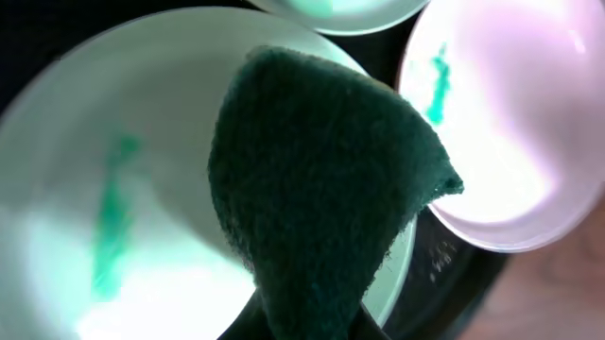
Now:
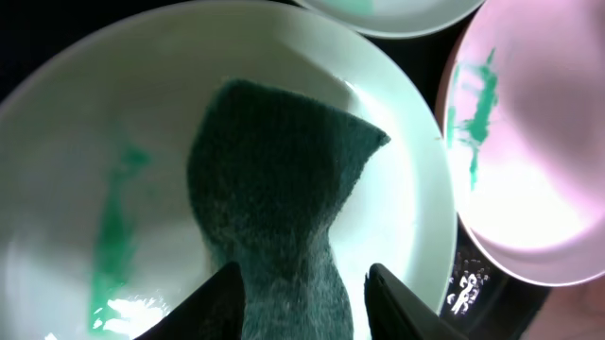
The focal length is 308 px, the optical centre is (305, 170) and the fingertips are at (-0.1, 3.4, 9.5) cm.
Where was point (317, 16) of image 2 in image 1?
[278, 19]
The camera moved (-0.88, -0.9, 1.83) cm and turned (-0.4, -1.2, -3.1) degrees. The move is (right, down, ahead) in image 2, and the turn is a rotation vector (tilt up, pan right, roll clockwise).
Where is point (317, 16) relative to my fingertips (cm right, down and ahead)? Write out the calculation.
Same point in image 1: (278, 19)
Lens distortion: small
Corrected for the turn = (278, 19) rotated by (0.4, 1.2, 3.1) degrees = (293, 15)
Disparity in x = 293 − 317 = -24 px
Pixels from centre = 293 − 305 = -12 px
Depth = (focal length × move right − pixels from centre × move ahead) ÷ disparity = (308 × (-0.88) − (-12) × 1.83) ÷ (-24) = (-271.04 − (-21.96)) ÷ (-24) = -249.08 ÷ (-24) = 10.4 cm
Right of the camera = (x − centre x) × depth ÷ focal length = (317 − 305) × 10.4 ÷ 308 = 0.4 cm
Down from the camera = (y − centre y) × depth ÷ focal length = (16 − 170) × 10.4 ÷ 308 = -5.2 cm
Offset = (right, down, depth) − fingertips = (0.4, -5.2, 10.4) − (-0.1, 3.4, 9.5) = (0.5, -8.6, 0.9) cm
Would the fingertips close on that exact spot? no
